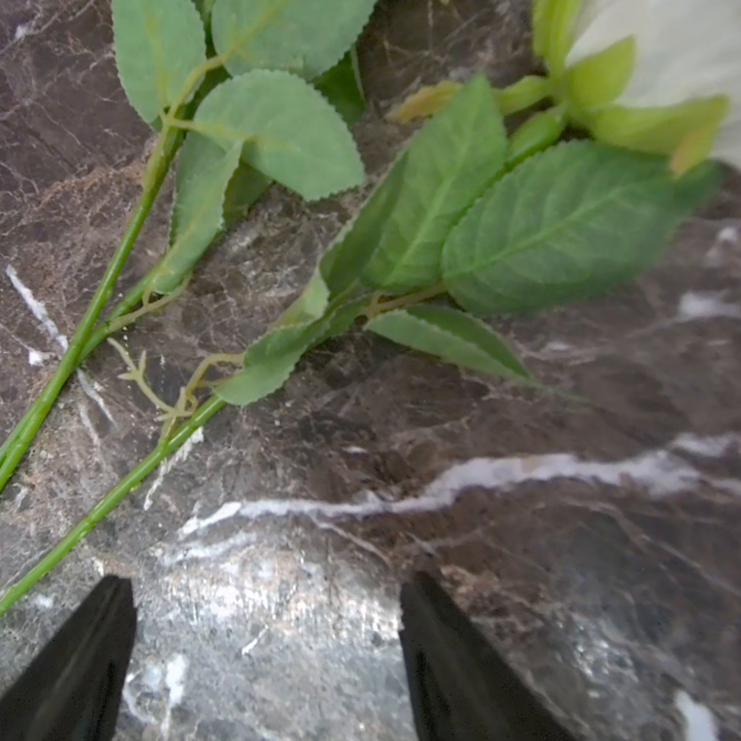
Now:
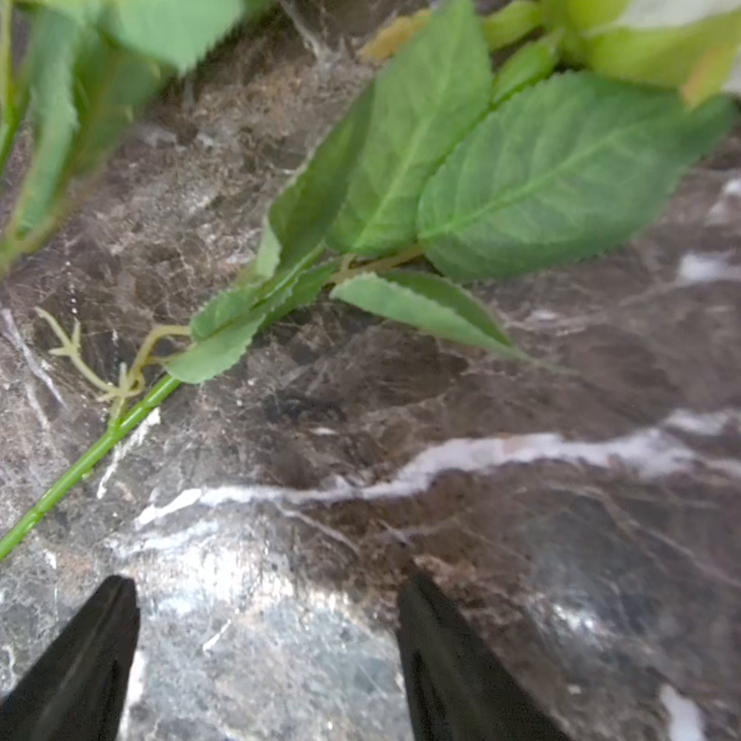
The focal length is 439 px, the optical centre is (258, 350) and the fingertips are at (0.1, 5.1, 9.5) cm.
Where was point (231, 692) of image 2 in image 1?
[268, 695]
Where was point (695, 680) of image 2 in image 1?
[707, 687]
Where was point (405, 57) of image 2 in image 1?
[431, 127]
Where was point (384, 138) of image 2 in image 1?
[413, 194]
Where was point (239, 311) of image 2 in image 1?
[289, 344]
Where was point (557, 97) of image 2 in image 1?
[564, 160]
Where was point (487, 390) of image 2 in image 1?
[507, 413]
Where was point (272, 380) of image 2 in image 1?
[307, 402]
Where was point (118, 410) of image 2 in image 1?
[169, 429]
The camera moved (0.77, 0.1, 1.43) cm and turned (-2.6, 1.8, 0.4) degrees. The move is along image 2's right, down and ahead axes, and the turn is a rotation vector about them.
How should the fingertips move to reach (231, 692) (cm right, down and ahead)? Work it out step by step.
In image 1: (268, 695)
Lens distortion: small
Corrected for the turn = (268, 695) rotated by (2.6, -1.8, -0.4) degrees = (256, 664)
Disparity in y = 664 - 692 = -28 px
Pixels from centre = 664 - 350 = 314 px
Depth = (focal length × move down - pixels from centre × move ahead) / disparity = (439 × 0.1 - 314 × 1.43) / (-28) = (43.9 - 449.02) / (-28) = -405.12 / (-28) = 14.5 cm
Right of the camera ≈ -0.9 cm
Down from the camera ≈ 10.6 cm
From the fingertips = (right, down, depth) - fingertips = (-0.9, 10.6, 14.5) - (0.1, 5.1, 9.5) = (-1.0, 5.5, 5.0) cm
Between the fingers? no
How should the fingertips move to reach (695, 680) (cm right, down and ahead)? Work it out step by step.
In image 1: (707, 687)
Lens distortion: small
Corrected for the turn = (707, 687) rotated by (2.6, -1.8, -0.4) degrees = (668, 644)
Disparity in y = 644 - 680 = -36 px
Pixels from centre = 644 - 350 = 294 px
Depth = (focal length × move down - pixels from centre × move ahead) / disparity = (439 × 0.1 - 294 × 1.43) / (-36) = (43.9 - 420.42) / (-36) = -376.52 / (-36) = 10.5 cm
Right of the camera ≈ 10.5 cm
Down from the camera ≈ 7.4 cm
From the fingertips = (right, down, depth) - fingertips = (10.5, 7.4, 10.5) - (0.1, 5.1, 9.5) = (10.4, 2.3, 1.0) cm
Between the fingers? no
